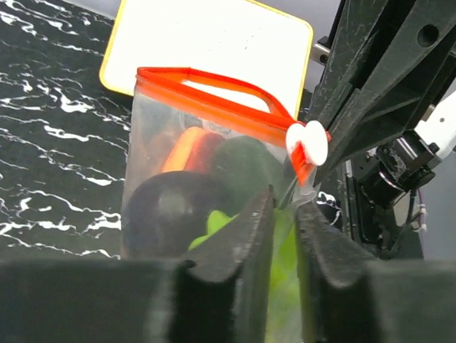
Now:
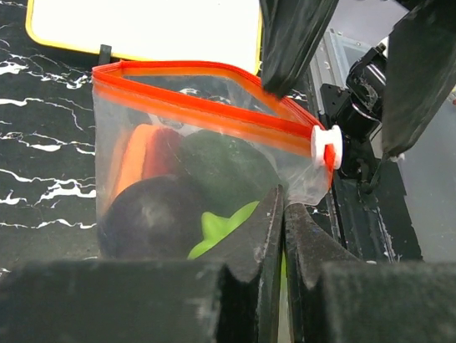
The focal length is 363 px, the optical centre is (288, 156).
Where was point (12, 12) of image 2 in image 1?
[89, 59]
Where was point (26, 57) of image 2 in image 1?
[94, 98]
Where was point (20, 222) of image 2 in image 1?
[67, 248]
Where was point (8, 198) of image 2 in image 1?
[61, 224]
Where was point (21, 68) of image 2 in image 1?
[88, 107]
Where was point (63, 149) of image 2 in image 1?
[113, 184]
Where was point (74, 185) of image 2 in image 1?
[118, 219]
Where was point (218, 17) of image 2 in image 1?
[264, 80]
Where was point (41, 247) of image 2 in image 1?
hidden
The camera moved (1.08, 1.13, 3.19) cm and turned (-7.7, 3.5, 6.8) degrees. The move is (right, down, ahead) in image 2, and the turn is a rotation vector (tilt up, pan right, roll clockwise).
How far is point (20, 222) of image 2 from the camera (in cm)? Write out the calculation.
Match in image 1: (67, 248)
Lens distortion: small
Corrected for the turn = (67, 248) rotated by (7.7, -3.5, -6.8) degrees = (53, 227)
Shift in x = 53 - 20 = 33 px
Pixels from centre = 53 - 288 = -235 px
Depth = (focal length * move right - pixels from centre * move ahead) / shift = (363 * 1.08 - (-235) * 3.19) / 33 = (392.04 - (-749.65)) / 33 = 1141.69 / 33 = 34.6 cm
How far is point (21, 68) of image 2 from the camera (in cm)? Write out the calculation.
Match in image 1: (88, 107)
Lens distortion: too large to triangulate
Depth by eye: about 43.7 cm
